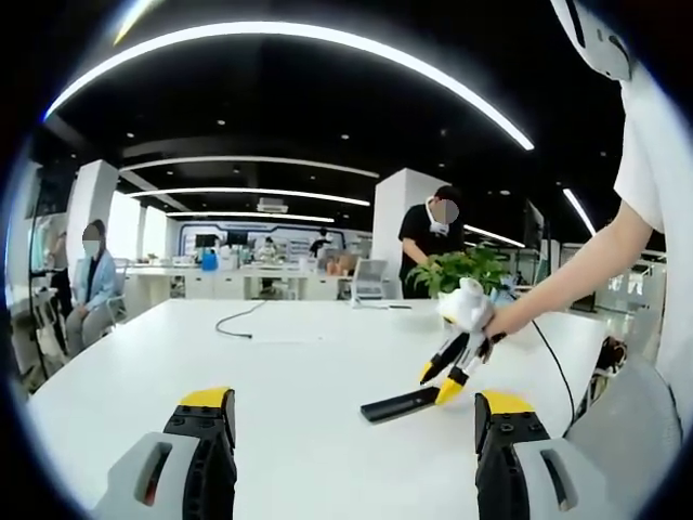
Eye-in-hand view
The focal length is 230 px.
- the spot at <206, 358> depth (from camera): 16.3 inches
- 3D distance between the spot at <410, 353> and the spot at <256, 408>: 15.7 inches
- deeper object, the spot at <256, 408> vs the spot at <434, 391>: the spot at <434, 391>
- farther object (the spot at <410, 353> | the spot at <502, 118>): the spot at <502, 118>
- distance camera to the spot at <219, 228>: 181.8 inches
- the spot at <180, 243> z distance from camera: 166.1 inches
